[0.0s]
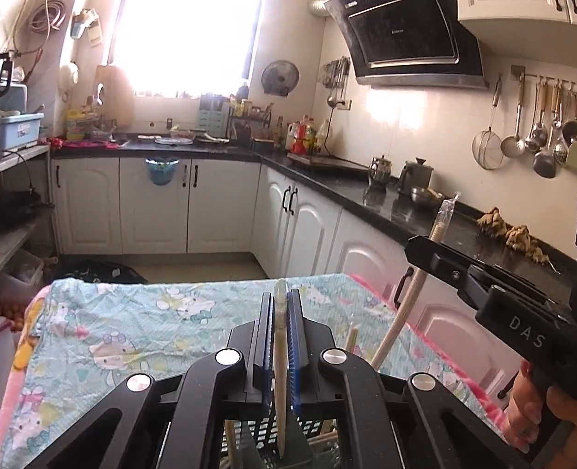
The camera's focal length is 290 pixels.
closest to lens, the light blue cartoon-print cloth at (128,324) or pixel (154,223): the light blue cartoon-print cloth at (128,324)
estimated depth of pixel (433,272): 0.153 metres
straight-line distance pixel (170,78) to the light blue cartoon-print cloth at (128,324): 1.927 metres
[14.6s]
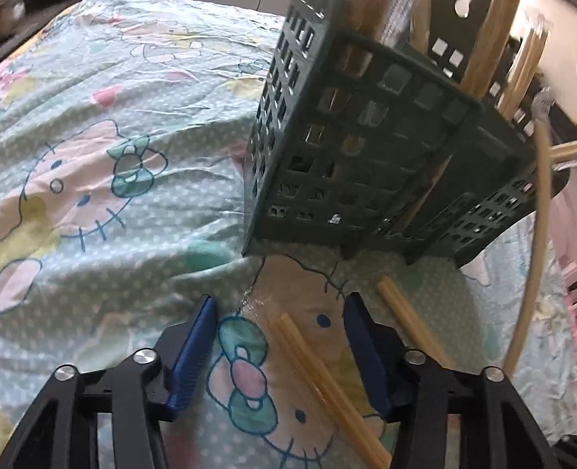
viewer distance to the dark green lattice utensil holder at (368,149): 0.094 metres
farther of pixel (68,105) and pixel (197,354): pixel (68,105)
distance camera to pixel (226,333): 0.110 metres
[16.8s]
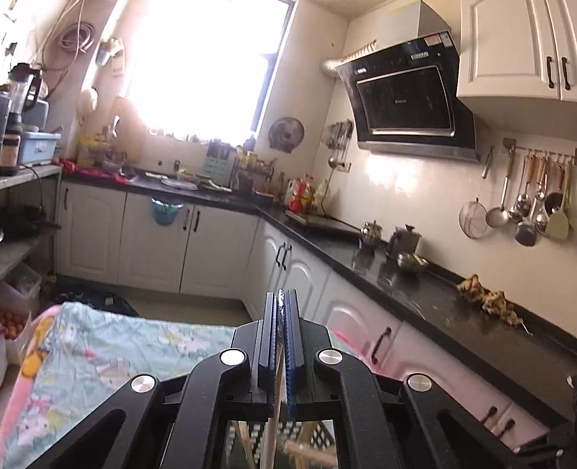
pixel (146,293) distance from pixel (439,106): 1.961 metres
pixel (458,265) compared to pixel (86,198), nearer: pixel (458,265)
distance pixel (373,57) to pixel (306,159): 1.180 metres
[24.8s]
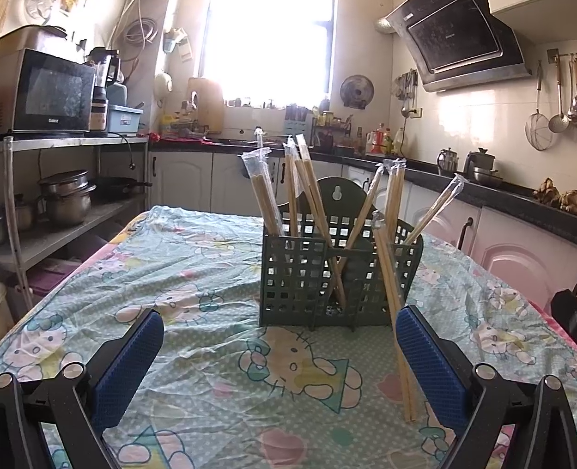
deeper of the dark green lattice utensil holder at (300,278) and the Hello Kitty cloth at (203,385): the dark green lattice utensil holder
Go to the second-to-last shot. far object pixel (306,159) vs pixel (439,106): pixel (306,159)
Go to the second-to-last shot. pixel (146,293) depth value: 1.647 metres
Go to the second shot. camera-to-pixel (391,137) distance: 0.090 metres
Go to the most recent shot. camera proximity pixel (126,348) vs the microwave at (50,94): pixel (126,348)
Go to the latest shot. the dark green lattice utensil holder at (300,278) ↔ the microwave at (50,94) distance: 0.951 metres
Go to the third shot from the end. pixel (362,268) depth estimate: 0.154 metres
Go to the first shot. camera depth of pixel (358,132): 1.704 metres
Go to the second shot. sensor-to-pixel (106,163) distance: 0.130 metres
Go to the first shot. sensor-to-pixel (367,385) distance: 0.065 metres
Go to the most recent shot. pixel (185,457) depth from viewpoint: 0.138 metres
